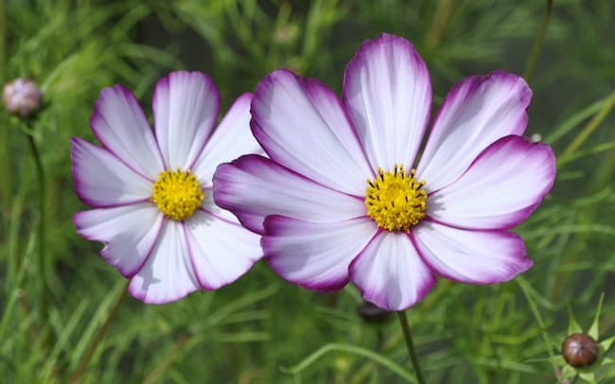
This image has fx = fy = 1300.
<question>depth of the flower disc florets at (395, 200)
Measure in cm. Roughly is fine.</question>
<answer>28</answer>
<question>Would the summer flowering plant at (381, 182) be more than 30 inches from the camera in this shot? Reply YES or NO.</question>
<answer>NO</answer>
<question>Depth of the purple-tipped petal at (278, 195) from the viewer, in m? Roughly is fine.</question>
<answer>0.27</answer>
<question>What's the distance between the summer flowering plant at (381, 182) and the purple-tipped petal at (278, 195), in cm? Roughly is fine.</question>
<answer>3</answer>
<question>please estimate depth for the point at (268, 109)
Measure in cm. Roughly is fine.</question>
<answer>27</answer>
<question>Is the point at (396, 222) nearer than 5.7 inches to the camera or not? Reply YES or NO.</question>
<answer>NO</answer>
